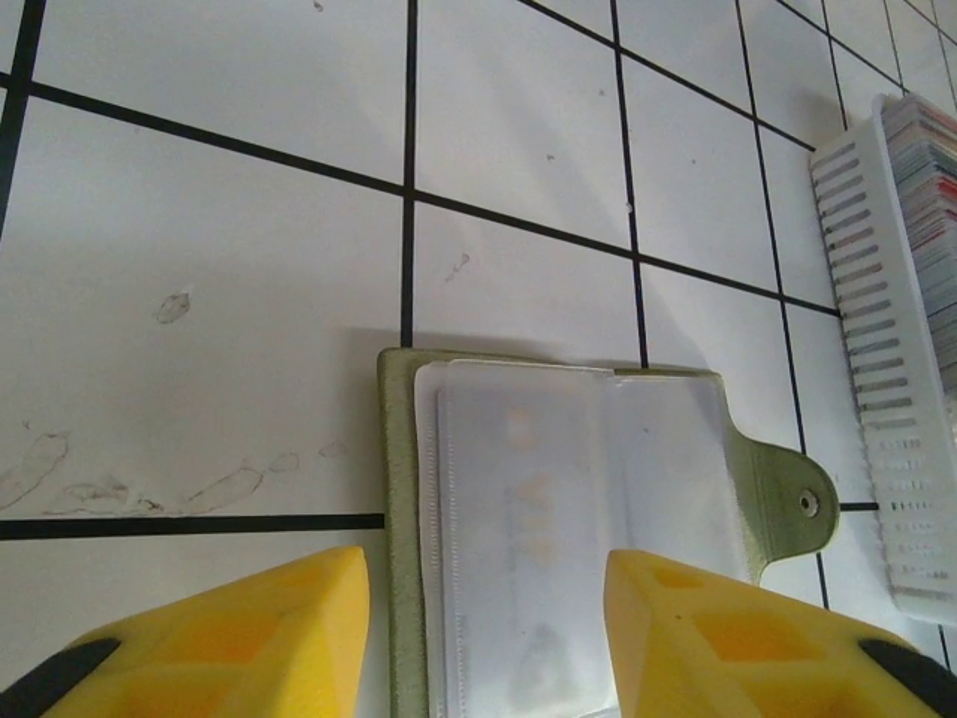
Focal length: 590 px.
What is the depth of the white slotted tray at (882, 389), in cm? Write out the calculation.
Actual size: about 3.9 cm
Edge pixels: (852, 373), (934, 357)
Apparent size = sqrt((934 - 852)^2 + (373 - 357)^2) = 84 px
Distance from the camera = focal length * actual size / apparent size = 590 * 3.9 / 84 = 27.4 cm
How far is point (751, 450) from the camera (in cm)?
24.0
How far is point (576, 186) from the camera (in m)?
0.228
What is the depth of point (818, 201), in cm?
32.6
